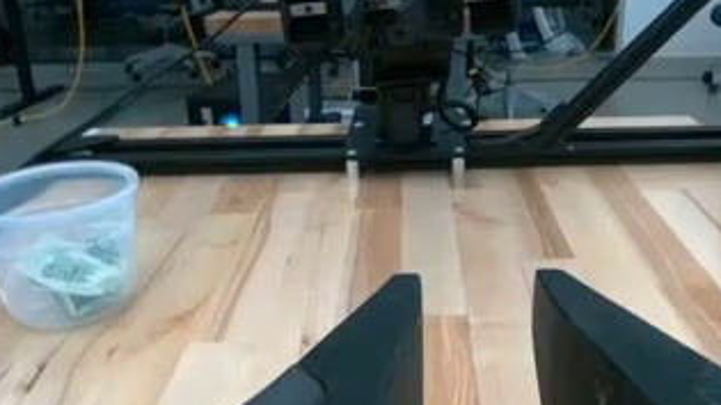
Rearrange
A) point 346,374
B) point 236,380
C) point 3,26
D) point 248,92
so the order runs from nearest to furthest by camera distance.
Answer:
point 346,374 → point 236,380 → point 248,92 → point 3,26

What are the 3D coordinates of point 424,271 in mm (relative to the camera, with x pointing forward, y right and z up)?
(544, 48, -50)

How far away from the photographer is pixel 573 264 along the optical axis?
1.767 feet

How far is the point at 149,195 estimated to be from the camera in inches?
28.33

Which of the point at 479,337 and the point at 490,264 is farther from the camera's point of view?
the point at 490,264

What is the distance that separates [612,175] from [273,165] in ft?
1.122

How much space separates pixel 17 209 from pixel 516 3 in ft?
1.258

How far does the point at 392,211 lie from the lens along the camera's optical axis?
0.652 metres

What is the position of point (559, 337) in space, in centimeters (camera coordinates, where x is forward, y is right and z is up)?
(9.0, 2.5, -1.7)

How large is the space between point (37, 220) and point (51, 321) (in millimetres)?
78

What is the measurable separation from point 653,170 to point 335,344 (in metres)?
0.709

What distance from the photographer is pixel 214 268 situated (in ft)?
1.862

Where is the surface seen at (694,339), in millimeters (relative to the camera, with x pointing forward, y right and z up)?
(437, 203, -84)

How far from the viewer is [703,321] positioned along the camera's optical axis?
456 millimetres

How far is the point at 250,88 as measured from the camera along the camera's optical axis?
75.83 inches

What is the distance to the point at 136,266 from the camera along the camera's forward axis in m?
0.523

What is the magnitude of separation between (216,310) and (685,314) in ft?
1.009

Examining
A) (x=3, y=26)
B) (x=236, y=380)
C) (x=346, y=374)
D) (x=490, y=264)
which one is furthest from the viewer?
(x=3, y=26)

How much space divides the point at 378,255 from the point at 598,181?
25.3 cm

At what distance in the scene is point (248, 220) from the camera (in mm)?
652

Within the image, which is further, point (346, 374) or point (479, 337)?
point (479, 337)

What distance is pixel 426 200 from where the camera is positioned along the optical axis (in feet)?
2.202

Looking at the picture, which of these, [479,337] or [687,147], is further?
[687,147]
